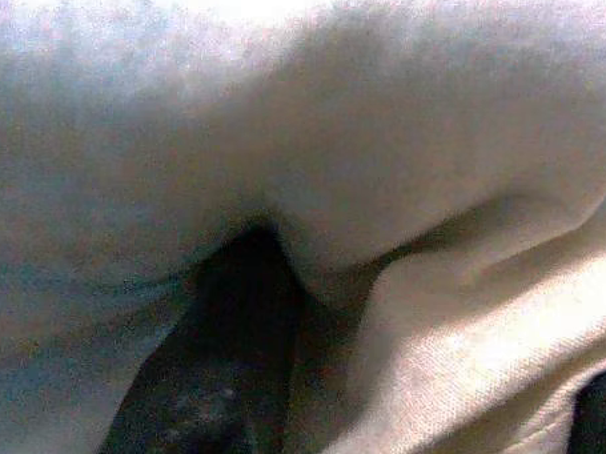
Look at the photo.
From the camera, how far is the surface at (318, 414) in m? Just the number.
=> 0.080
depth of the surface at (253, 308)
(Unit: m) Just the number.
=> 0.067
Find the depth of the surface at (25, 76). (Unit: m) Just the number.
=> 0.055
Taking depth into account, what's the distance between the surface at (314, 278) and the surface at (25, 76) in m? Just the number.
=> 0.044
